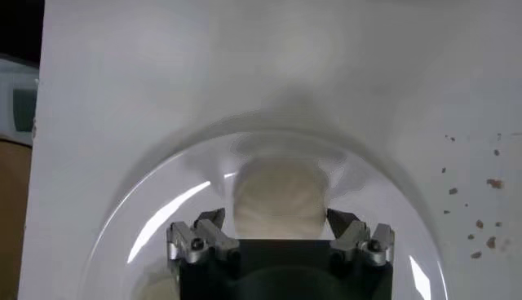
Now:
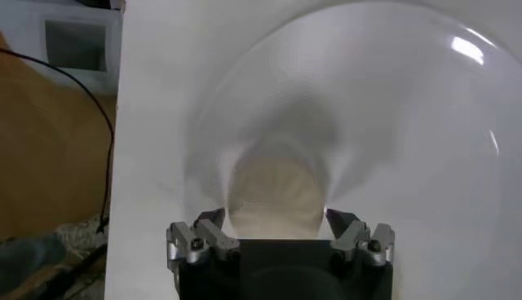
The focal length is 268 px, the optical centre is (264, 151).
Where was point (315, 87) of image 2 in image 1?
[212, 201]
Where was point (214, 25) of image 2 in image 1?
[118, 145]
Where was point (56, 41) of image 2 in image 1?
[23, 106]
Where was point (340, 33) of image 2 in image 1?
[229, 154]
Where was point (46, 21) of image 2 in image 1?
[14, 89]
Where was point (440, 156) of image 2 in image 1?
hidden
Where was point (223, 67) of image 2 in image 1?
[128, 182]
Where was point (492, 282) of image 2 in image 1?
out of view
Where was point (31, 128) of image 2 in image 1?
out of view
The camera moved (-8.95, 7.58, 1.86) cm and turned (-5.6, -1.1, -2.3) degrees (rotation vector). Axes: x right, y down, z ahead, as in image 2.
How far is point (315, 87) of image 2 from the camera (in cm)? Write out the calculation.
Match in image 1: (212, 201)
Lens distortion: small
Corrected for the turn = (212, 201) rotated by (5.6, 1.1, 2.3) degrees = (217, 172)
Shift in x = 217 - 315 = -98 px
Pixels from centre = 217 - 264 = -47 px
Depth = (focal length * move right - pixels from centre * move ahead) / shift = (268 * (-8.95) - (-47) * 1.86) / (-98) = (-2398.6 - (-87.42)) / (-98) = -2311.18 / (-98) = 23.6 cm
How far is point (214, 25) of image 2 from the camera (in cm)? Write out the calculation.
Match in image 1: (118, 145)
Lens distortion: small
Corrected for the turn = (118, 145) rotated by (5.6, 1.1, 2.3) degrees = (124, 113)
Shift in x = 124 - 214 = -90 px
Pixels from centre = 124 - 264 = -140 px
Depth = (focal length * move right - pixels from centre * move ahead) / shift = (268 * (-8.95) - (-140) * 1.86) / (-90) = (-2398.6 - (-260.4)) / (-90) = -2138.2 / (-90) = 23.8 cm
